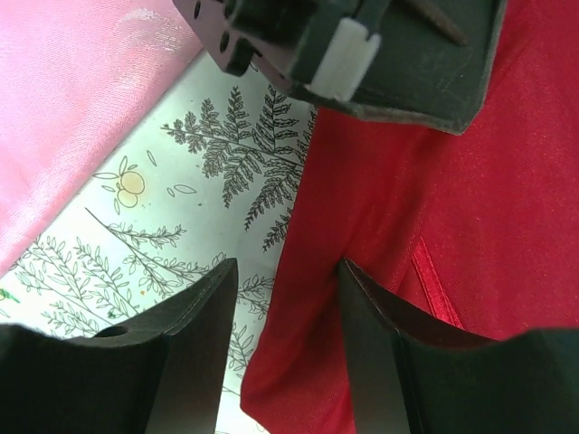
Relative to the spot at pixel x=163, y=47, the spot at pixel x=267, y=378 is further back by 52 mm.
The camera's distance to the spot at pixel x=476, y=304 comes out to 163 mm.
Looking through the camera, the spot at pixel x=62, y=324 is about 175 mm away.
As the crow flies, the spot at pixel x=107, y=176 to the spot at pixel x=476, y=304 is 173 mm.
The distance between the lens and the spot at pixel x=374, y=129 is 133 mm.
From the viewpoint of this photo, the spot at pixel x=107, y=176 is 147 mm away.
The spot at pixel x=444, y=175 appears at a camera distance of 142 mm.
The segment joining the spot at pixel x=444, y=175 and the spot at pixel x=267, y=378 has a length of 124 mm.
